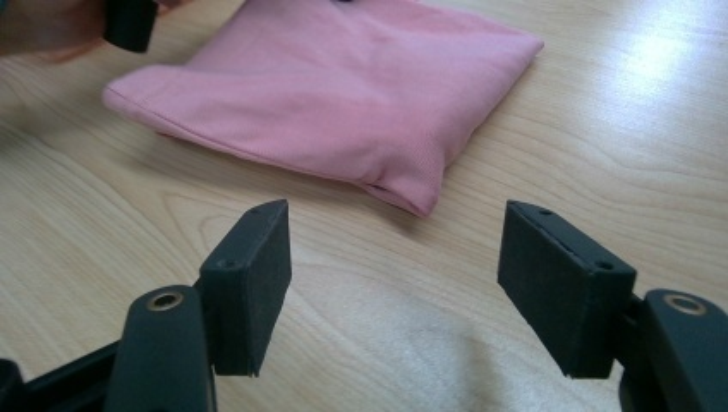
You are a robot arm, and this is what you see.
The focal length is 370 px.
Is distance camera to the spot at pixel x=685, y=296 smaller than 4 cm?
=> no
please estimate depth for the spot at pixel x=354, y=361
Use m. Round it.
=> I'd estimate 0.12 m.
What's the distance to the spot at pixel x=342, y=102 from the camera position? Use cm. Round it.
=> Roughly 16 cm from the viewpoint.
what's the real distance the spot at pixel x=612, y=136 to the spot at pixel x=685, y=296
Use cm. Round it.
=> It comes to 14 cm.
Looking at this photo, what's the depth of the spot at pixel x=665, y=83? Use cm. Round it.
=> The depth is 21 cm.
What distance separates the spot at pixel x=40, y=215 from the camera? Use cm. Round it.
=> The spot at pixel x=40, y=215 sits about 17 cm away.
